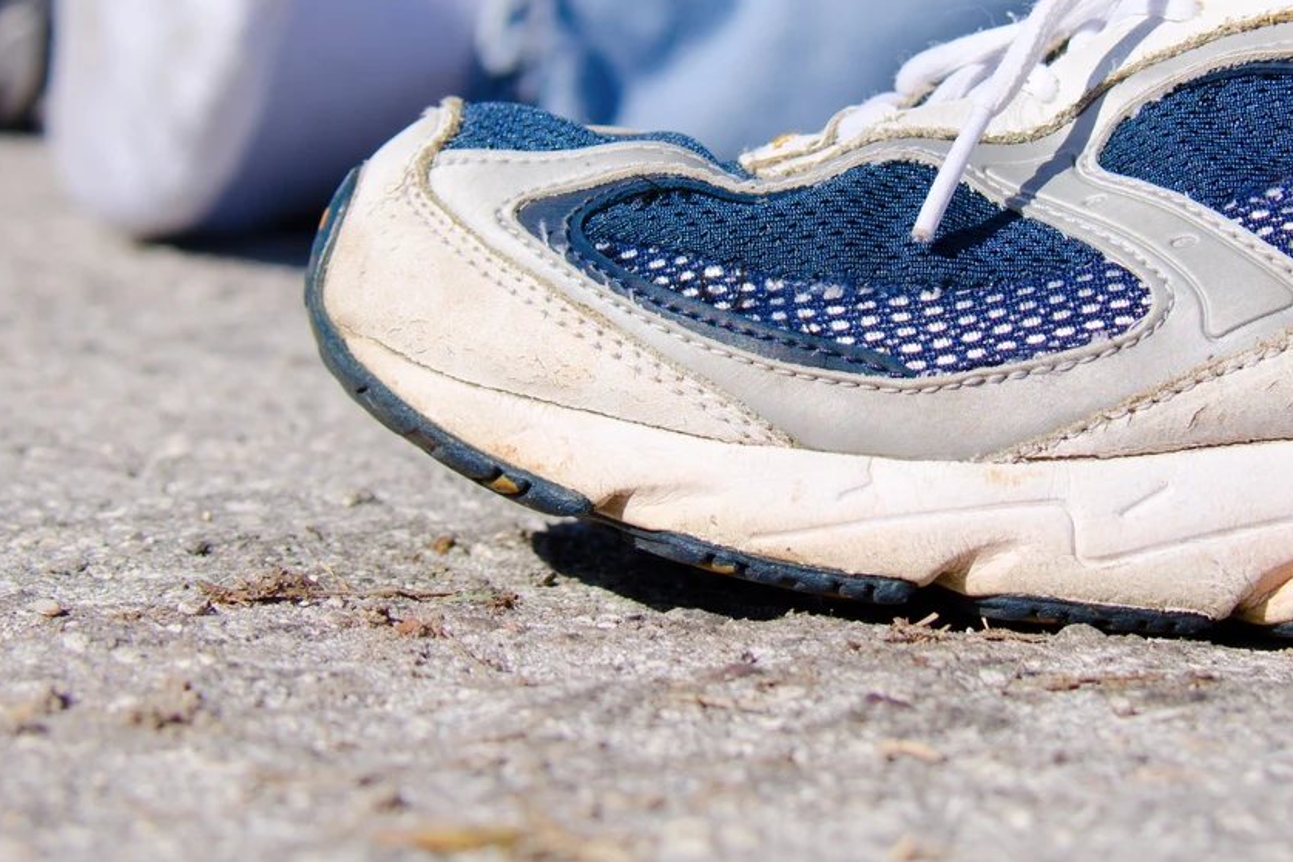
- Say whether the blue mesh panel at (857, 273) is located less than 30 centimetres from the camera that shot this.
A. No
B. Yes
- A
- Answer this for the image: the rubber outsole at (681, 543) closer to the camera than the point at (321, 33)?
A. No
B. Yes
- B
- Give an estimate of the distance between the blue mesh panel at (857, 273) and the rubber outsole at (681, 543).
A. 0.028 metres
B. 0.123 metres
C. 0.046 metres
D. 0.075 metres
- C
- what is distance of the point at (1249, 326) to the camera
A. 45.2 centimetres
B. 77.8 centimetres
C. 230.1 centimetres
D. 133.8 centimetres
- A
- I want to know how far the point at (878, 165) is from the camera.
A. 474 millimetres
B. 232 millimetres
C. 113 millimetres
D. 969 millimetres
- A
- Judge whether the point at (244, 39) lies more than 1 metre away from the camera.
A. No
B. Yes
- A
